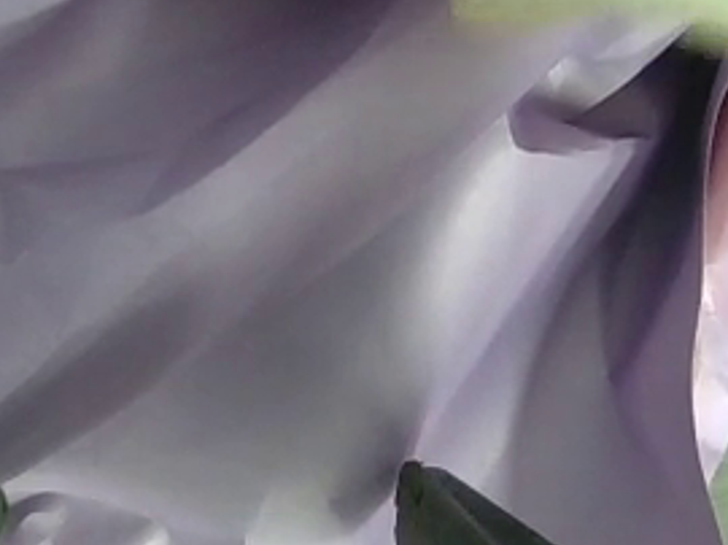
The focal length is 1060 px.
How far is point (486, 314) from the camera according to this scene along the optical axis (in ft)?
0.52

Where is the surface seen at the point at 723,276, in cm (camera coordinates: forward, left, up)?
(15.2, -4.8, -0.1)

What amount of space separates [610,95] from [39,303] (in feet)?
0.29

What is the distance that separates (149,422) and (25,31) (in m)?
0.06

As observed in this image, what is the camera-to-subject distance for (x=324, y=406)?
0.15 m

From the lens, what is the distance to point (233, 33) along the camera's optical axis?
4.89 inches

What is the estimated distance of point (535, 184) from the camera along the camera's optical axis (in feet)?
0.51

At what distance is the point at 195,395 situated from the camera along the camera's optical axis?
0.460 feet

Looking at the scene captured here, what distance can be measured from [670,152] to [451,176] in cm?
3.4

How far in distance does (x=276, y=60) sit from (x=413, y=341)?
0.153ft

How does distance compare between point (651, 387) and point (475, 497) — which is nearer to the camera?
point (475, 497)

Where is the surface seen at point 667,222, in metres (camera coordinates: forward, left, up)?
(0.159, -0.043, 0.007)

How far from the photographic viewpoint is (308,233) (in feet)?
0.44

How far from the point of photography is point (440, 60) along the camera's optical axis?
0.13 metres

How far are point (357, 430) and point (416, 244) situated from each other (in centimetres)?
2.8

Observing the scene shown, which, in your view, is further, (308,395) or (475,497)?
(308,395)

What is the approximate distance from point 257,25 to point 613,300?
0.07 meters

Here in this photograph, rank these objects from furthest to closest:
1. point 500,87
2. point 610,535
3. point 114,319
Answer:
point 610,535 > point 500,87 > point 114,319

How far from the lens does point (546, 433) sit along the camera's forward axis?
16.7 cm

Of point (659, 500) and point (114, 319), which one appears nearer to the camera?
point (114, 319)

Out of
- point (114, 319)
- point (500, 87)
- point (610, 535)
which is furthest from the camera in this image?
point (610, 535)

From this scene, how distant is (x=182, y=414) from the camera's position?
0.14 metres

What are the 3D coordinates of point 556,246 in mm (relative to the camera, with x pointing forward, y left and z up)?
(161, -28, 3)
